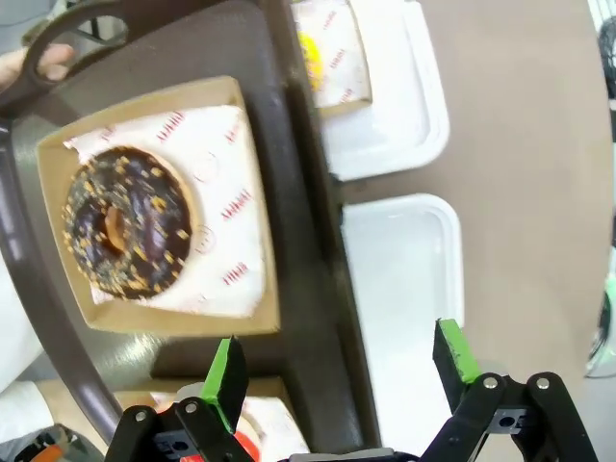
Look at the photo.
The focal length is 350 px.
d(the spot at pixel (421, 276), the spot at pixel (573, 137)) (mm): 289
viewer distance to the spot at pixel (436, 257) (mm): 413
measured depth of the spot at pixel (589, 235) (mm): 389
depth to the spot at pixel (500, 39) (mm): 330
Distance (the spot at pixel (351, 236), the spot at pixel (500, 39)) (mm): 313
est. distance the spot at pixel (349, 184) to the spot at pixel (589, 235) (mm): 371
